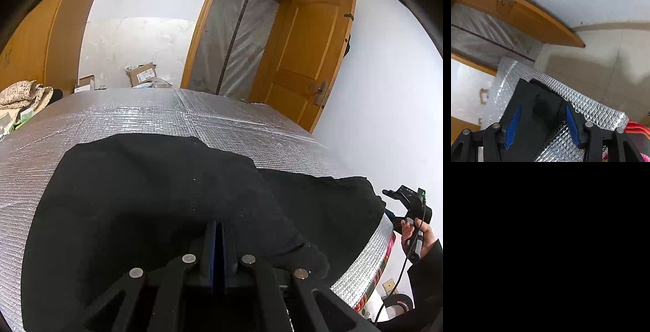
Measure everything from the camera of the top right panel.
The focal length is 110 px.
The depth of the spot at pixel x=475, y=17 is 1190 millimeters.
The distance from the camera to the spot at pixel x=627, y=42 is 660 millimeters.
Seen from the camera, of the spot at pixel x=605, y=32 and the spot at pixel x=471, y=23 the further one is the spot at pixel x=471, y=23.
The vector from the spot at pixel x=567, y=55 to the spot at pixel x=553, y=7 has a length of 581 millimeters.
Relative to the camera, the spot at pixel x=513, y=29 is deeper than the spot at pixel x=567, y=55 by 343 millimeters.
The photo places the spot at pixel x=553, y=7 at a depth of 890 millimeters.
